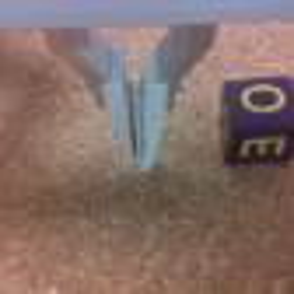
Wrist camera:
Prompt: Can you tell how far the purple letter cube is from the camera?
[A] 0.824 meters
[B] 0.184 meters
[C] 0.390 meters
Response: [B]

